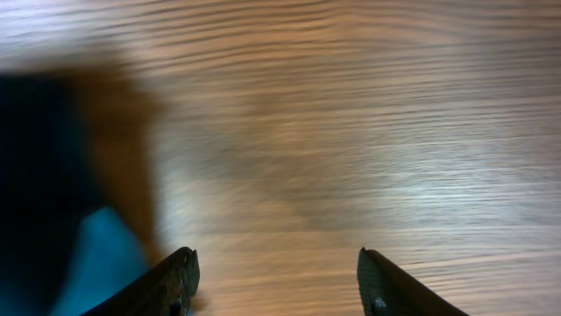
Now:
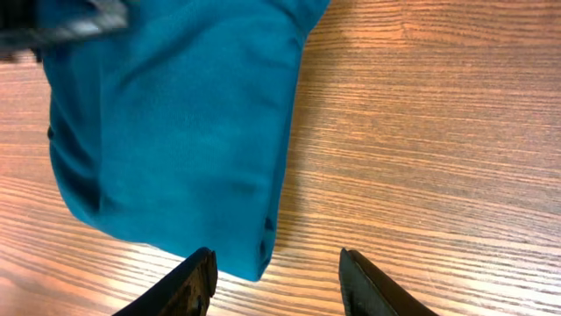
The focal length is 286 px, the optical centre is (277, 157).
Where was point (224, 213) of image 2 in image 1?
out of view
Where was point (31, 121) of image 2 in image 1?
out of view
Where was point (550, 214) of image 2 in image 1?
[510, 225]
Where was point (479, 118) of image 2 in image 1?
[445, 140]
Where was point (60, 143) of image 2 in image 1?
out of view
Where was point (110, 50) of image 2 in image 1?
out of view
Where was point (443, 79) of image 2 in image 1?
[402, 94]
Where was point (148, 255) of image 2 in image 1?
out of view
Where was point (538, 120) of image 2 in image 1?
[508, 133]
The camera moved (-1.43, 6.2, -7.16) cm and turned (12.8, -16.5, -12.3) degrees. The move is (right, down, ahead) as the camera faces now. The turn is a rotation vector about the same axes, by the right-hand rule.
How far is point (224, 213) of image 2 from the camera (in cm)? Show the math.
Same point in image 1: out of view, so can't triangulate
Estimated depth: about 21.9 cm
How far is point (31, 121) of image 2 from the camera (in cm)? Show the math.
Same point in image 1: out of view, so can't triangulate
Estimated depth: about 29.0 cm
